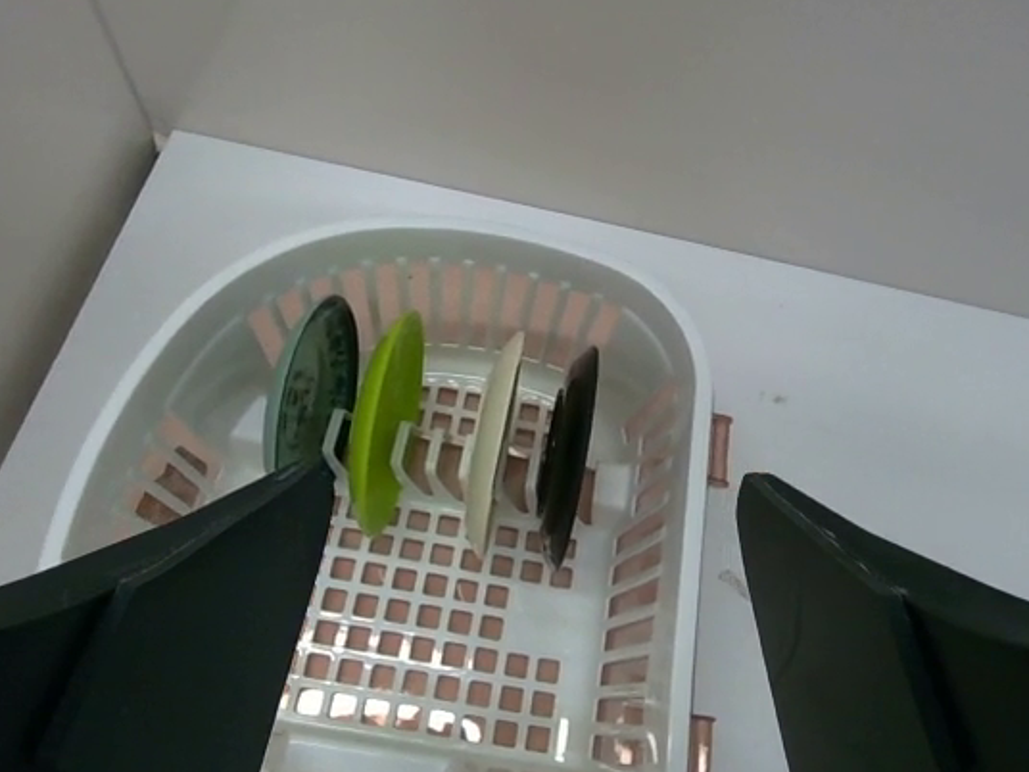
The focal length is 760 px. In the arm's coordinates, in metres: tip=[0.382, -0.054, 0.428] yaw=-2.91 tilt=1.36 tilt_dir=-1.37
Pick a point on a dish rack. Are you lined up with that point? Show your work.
Dish rack: at (494, 701)
Spot straight below the gripper: (450, 689)
Error right in the picture ≈ 0.030 m
Error up in the picture ≈ -0.007 m
Picture right, in the arm's axes = (cos(yaw), sin(yaw)) = (cos(-2.91), sin(-2.91)) = (-0.973, -0.230)
Picture up, in the arm's axes = (-sin(yaw), cos(yaw)) = (0.230, -0.973)
Move = error right × picture right + error up × picture up = 0.030 × (-0.973, -0.230) + (-0.007) × (0.230, -0.973) = (-0.031, 0.000) m
Target = tip + move = (0.382, -0.054) + (-0.031, 0.000) = (0.351, -0.054) m
Length of the move = √((-0.031)² + 0.000²) = 0.031 m
Lined up (within 0.02 m)? 0.031 ≥ 0.02, so no
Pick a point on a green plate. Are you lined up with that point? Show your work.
Green plate: at (388, 404)
Spot straight below the gripper: (450, 689)
Error right in the picture ≈ -0.054 m
Error up in the picture ≈ 0.151 m
Picture right, in the arm's axes = (cos(yaw), sin(yaw)) = (cos(-2.91), sin(-2.91)) = (-0.973, -0.230)
Picture up, in the arm's axes = (-sin(yaw), cos(yaw)) = (0.230, -0.973)
Move = error right × picture right + error up × picture up = -0.054 × (-0.973, -0.230) + 0.151 × (0.230, -0.973) = (0.087, -0.135) m
Target = tip + move = (0.382, -0.054) + (0.087, -0.135) = (0.469, -0.189) m
Length of the move = √(0.087² + (-0.135)²) = 0.161 m
Lined up (within 0.02 m)? 0.161 ≥ 0.02, so no
